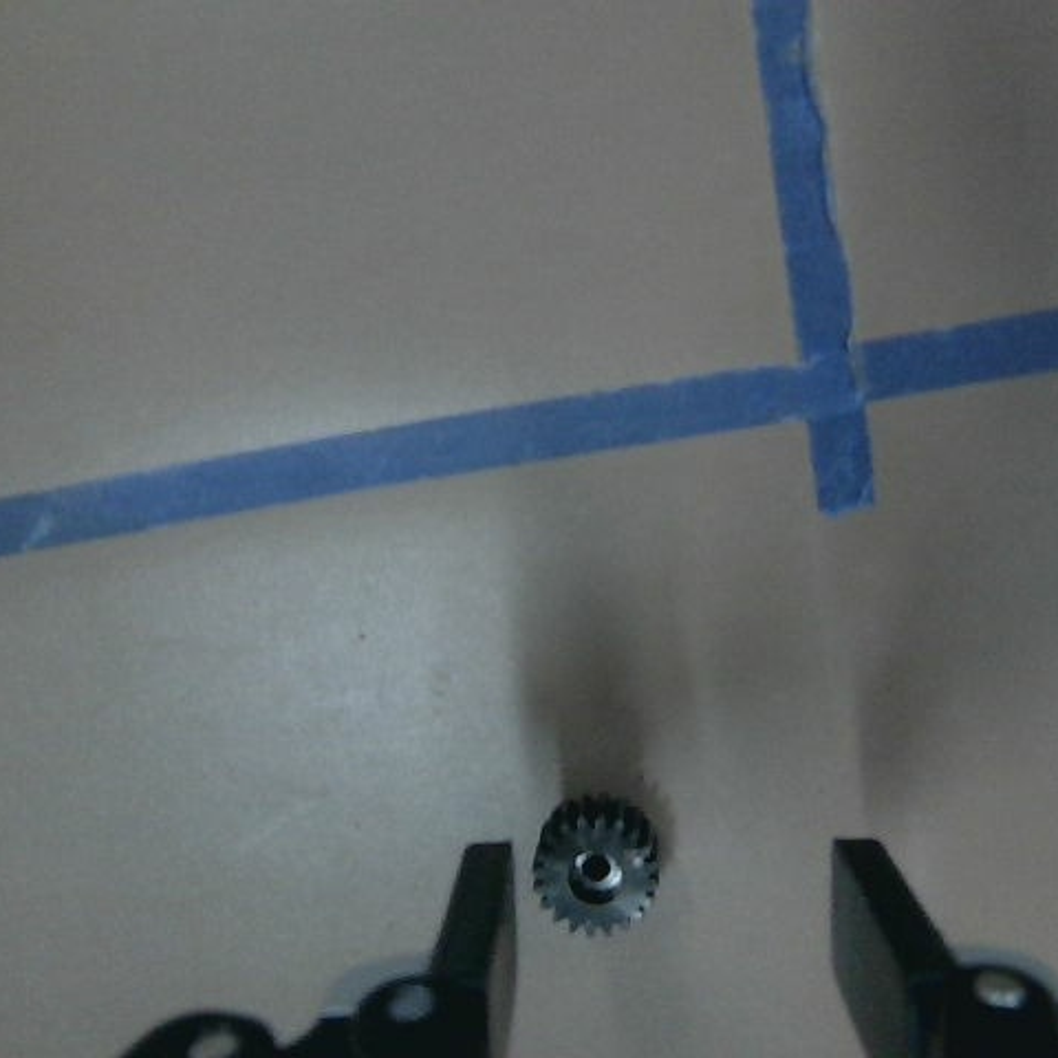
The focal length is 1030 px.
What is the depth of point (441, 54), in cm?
16.8
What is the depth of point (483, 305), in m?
0.17
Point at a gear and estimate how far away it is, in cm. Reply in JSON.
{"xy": [598, 849], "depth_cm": 17.6}
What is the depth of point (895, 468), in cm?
17.3
